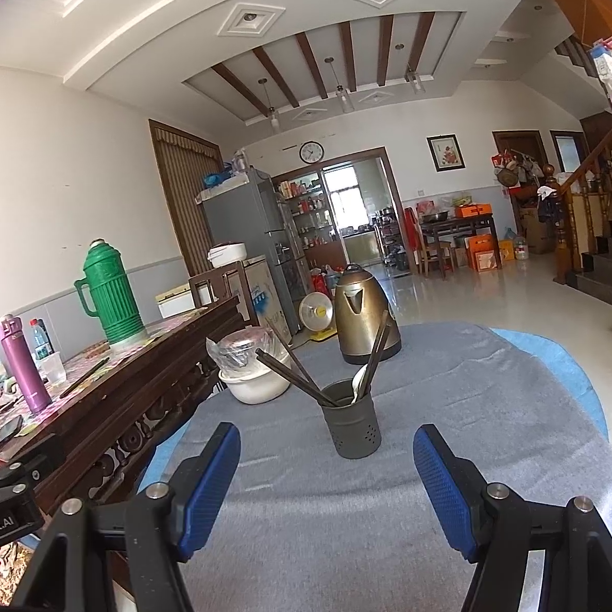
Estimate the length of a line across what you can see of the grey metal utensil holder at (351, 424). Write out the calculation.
Real span ~ 12.2 cm
Edges: (340, 381), (362, 457)
Span in the image = sqrt((362 - 340)**2 + (457 - 381)**2) = 79 px
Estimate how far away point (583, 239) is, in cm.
213.7
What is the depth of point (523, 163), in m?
3.561
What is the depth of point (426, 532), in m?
0.293
